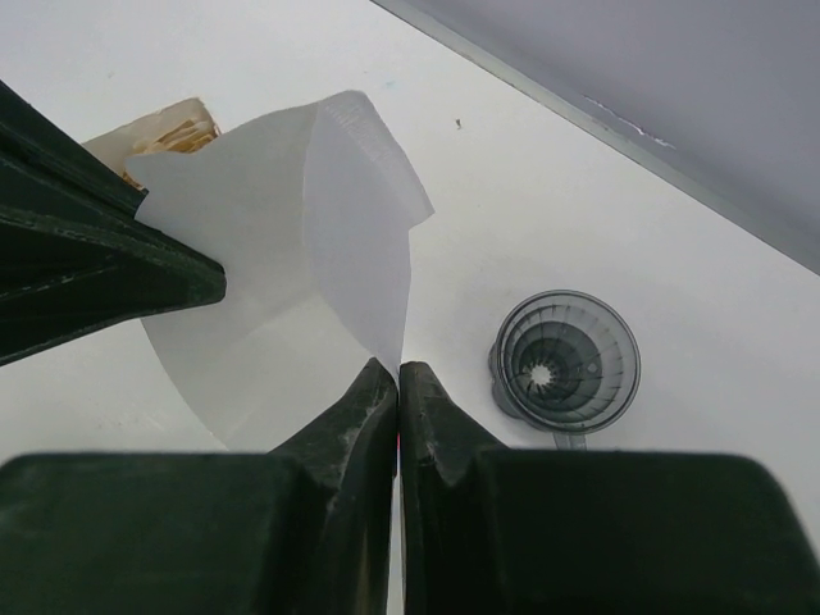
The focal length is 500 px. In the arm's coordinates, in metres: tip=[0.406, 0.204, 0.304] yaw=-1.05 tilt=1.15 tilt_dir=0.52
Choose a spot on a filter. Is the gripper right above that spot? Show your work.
Filter: pixel (565, 359)
Going straight down, the gripper lands at: (405, 419)
Gap right in the picture ≈ 0.134 m
Gap up in the picture ≈ 0.047 m
Picture right, in the arm's axes = (cos(yaw), sin(yaw)) = (cos(-1.05), sin(-1.05)) = (0.498, -0.867)
Picture up, in the arm's axes = (-sin(yaw), cos(yaw)) = (0.867, 0.498)
Move = gap right × picture right + gap up × picture up = 0.134 × (0.498, -0.867) + 0.047 × (0.867, 0.498) = (0.107, -0.093) m
Goal = tip + move = (0.406, 0.204) + (0.107, -0.093) = (0.513, 0.111) m
Distance to move = √(0.107² + (-0.093)²) = 0.142 m
Lined up (within 0.02 m)? 0.142 ≥ 0.02, so no
